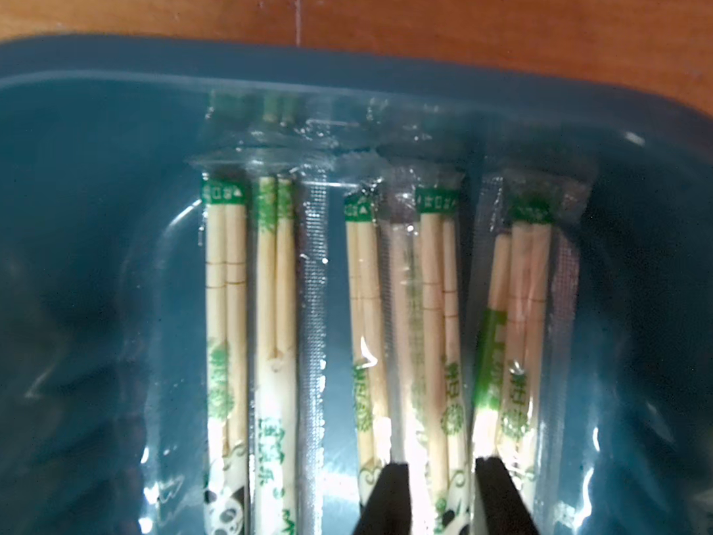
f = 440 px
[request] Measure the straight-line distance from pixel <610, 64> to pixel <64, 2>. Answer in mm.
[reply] ~152 millimetres
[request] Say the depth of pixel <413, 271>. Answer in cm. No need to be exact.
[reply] ~12 centimetres
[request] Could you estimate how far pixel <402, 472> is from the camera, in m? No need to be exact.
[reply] ~0.09 metres
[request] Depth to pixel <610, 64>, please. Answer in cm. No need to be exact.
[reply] ~11 centimetres
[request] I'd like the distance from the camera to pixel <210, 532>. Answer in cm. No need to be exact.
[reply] ~14 centimetres
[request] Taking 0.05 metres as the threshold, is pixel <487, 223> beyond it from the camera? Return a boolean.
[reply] true
